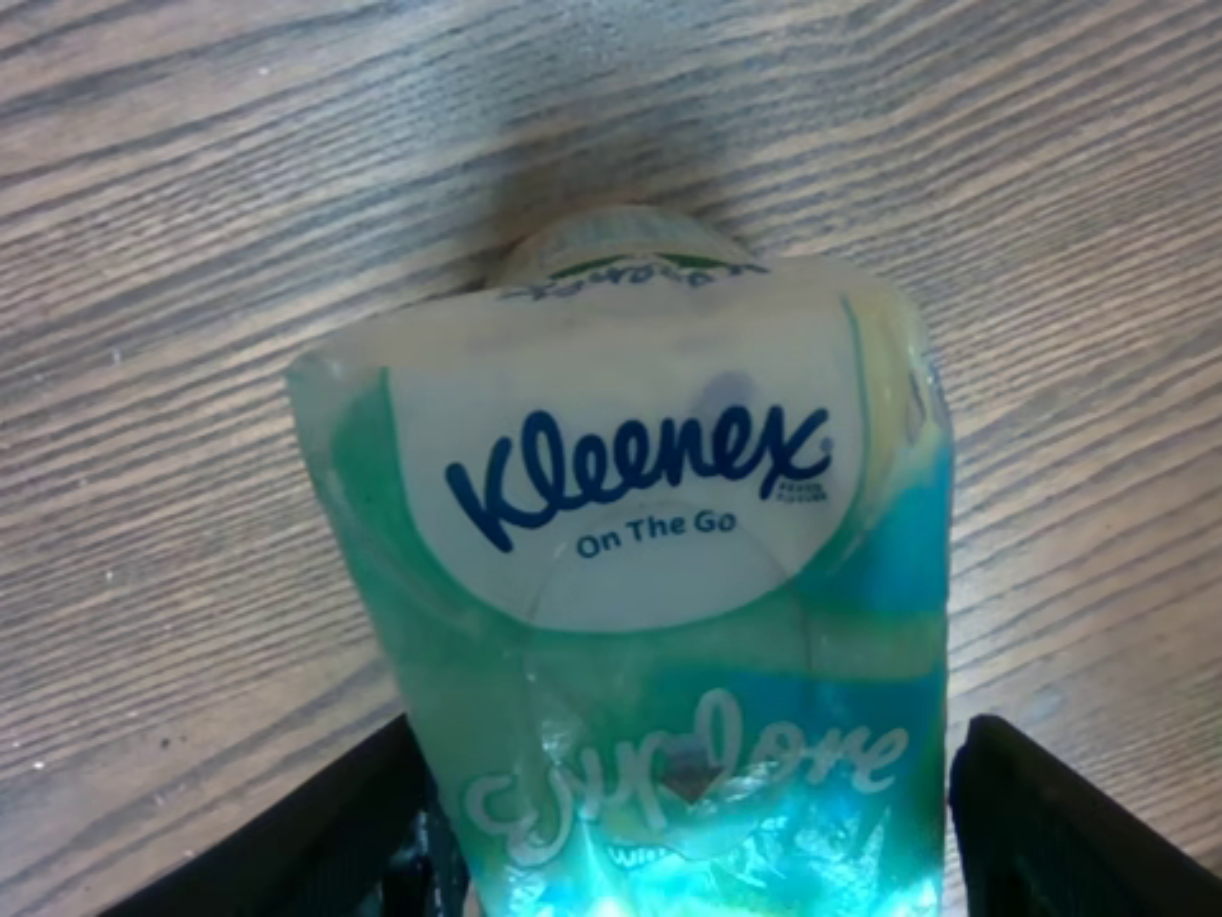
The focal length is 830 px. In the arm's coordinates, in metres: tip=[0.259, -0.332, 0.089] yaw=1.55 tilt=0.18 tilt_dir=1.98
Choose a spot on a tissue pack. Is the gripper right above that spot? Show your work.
Tissue pack: at (665, 587)
Where the gripper would land: (699, 753)
Error right in the image ~ -0.006 m
Error up in the image ~ 0.032 m
Image right, in the arm's axes = (cos(yaw), sin(yaw)) = (cos(1.55), sin(1.55)) = (0.021, 1.000)
Image up, in the arm's axes = (-sin(yaw), cos(yaw)) = (-1.000, 0.021)
Move = error right * image right + error up * image up = -0.006 * (0.021, 1.000) + 0.032 * (-1.000, 0.021) = (-0.032, -0.005) m
New position = tip + move = (0.259, -0.332) + (-0.032, -0.005) = (0.227, -0.337) m
Length of the move = sqrt((-0.032)**2 + (-0.005)**2) = 0.032 m
Lined up (within 0.02 m)? 0.032 >= 0.02, so no
